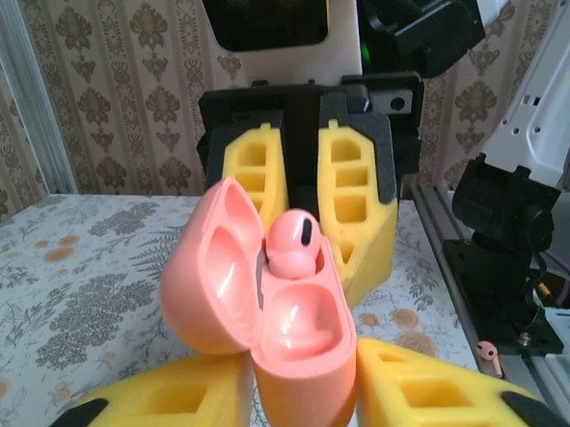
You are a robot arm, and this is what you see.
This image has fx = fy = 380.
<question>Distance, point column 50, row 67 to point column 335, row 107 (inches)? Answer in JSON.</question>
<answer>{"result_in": 30}</answer>
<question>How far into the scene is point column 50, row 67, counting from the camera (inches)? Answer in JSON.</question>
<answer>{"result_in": 28}</answer>
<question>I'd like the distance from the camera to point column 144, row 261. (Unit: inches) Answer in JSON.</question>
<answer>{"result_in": 21}</answer>
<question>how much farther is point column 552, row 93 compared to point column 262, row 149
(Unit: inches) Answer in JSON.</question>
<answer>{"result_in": 7}</answer>
